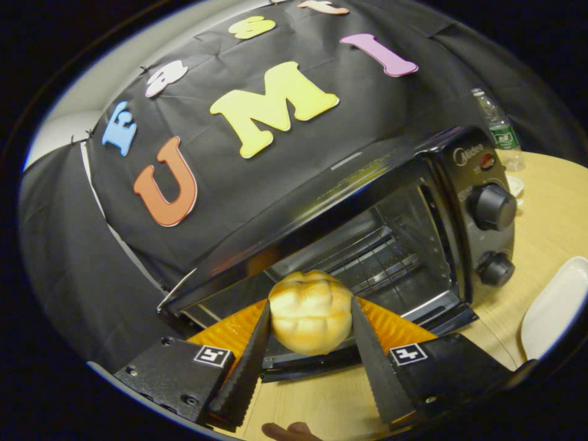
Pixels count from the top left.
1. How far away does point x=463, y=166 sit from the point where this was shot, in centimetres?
8.3
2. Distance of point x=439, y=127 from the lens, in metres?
0.430
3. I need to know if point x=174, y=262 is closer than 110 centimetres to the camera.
Yes.
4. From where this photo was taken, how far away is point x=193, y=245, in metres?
0.648
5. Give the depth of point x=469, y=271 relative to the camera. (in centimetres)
11.0
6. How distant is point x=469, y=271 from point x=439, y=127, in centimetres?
60.3
